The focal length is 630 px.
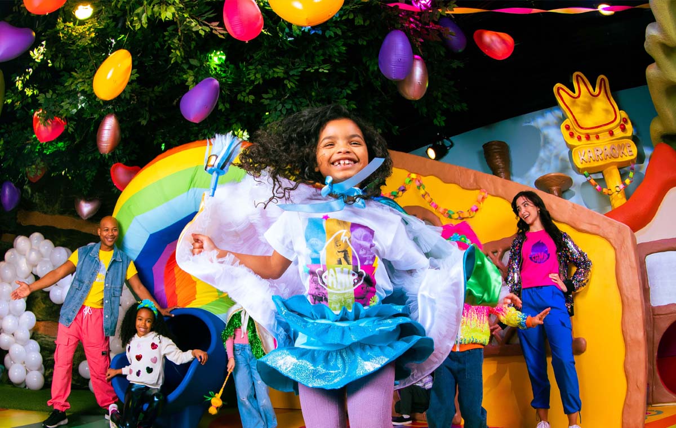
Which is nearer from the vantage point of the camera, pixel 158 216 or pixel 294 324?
pixel 294 324

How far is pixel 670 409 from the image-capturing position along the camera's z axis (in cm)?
452

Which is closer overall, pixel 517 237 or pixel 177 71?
pixel 517 237

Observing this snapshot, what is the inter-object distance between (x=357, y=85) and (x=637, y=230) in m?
2.51

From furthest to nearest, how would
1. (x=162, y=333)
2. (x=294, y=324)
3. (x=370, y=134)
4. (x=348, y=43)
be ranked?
(x=348, y=43), (x=162, y=333), (x=370, y=134), (x=294, y=324)

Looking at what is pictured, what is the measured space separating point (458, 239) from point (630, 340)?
55.9 inches

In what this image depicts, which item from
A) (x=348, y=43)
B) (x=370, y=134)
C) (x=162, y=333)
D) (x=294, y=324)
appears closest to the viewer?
(x=294, y=324)

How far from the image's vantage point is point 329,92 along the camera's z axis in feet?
16.9

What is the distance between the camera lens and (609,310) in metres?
4.01

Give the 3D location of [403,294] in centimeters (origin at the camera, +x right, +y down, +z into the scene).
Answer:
(25, 31, 243)

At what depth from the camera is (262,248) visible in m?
2.64

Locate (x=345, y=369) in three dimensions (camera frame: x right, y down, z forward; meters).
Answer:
(0.02, 0.52, 2.08)

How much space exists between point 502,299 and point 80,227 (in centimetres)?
553

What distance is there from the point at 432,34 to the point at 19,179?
4615 millimetres

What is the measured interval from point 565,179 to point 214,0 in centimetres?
354

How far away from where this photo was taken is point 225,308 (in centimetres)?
460

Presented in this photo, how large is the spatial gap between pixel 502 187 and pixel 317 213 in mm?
2537

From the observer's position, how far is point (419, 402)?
371 centimetres

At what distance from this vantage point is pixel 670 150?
5031 millimetres

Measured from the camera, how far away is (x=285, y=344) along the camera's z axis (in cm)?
235

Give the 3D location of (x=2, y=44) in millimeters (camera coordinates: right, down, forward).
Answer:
(-2443, -1233, 4562)

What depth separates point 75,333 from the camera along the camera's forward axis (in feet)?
15.4
